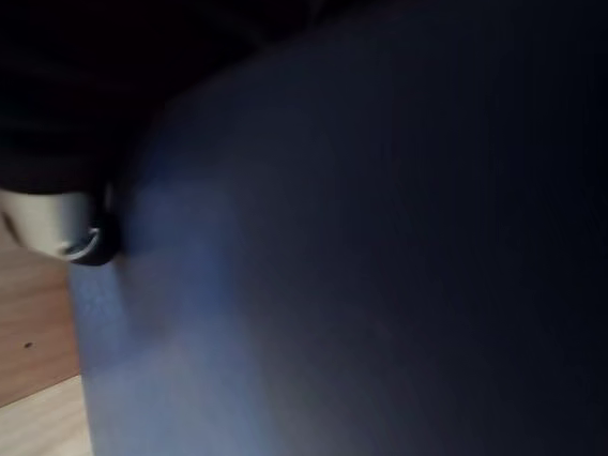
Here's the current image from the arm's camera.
which is nearer, pixel (125,368) or pixel (483,119)
Tell me briefly. Pixel (483,119), I think.
I'd like the distance from the camera to pixel (191,191). Give it in centimetres. Answer in a sentence. It's about 7.0 cm away.
What's the distance from my viewpoint to pixel (6,182), in centimetres? Answer in a sentence. It's roughly 6.5 cm from the lens.
Guess how far pixel (17,164) is from the lens. Give it in centimetres. Answer in a sentence. Its depth is about 6.3 cm.
Kindly provide the distance between pixel (6,182) and pixel (17,164). Give it in centimetres. Tell me briefly. Roughly 0.6 cm.
